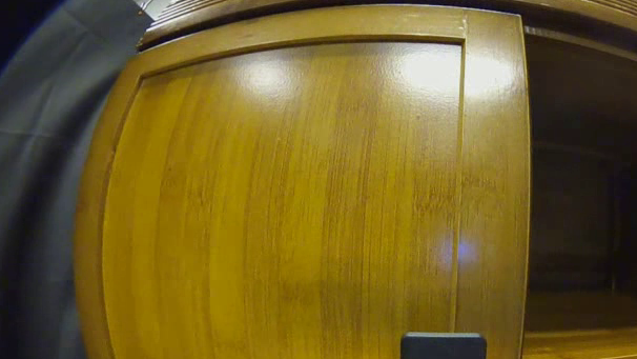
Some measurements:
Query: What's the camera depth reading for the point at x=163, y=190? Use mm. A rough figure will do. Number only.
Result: 178
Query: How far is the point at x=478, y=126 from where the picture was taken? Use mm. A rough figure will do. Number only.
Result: 143
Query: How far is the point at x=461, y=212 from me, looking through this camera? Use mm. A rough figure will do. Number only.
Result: 137
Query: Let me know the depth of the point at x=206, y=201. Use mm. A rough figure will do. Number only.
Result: 168
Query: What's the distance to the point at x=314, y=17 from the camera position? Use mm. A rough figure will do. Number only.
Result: 178
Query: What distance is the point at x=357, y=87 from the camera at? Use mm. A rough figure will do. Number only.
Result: 161
